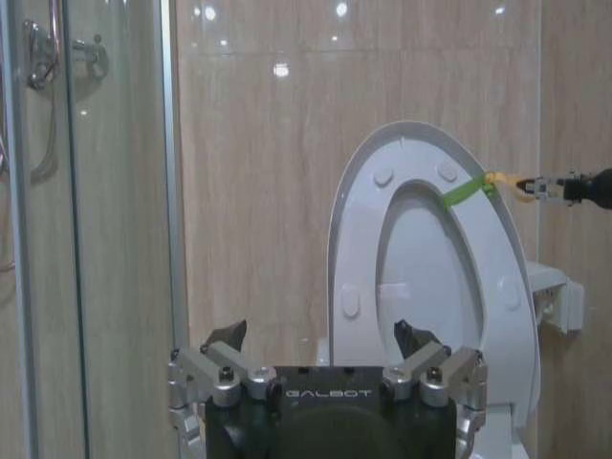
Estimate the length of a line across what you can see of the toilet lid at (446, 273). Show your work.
True size ≈ 37.6 cm
Edges: (328, 273), (525, 273)
Size in the image = 525 − 328 = 197 px
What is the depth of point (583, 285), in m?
0.804
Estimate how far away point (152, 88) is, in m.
0.872
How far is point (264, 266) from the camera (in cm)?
94.4
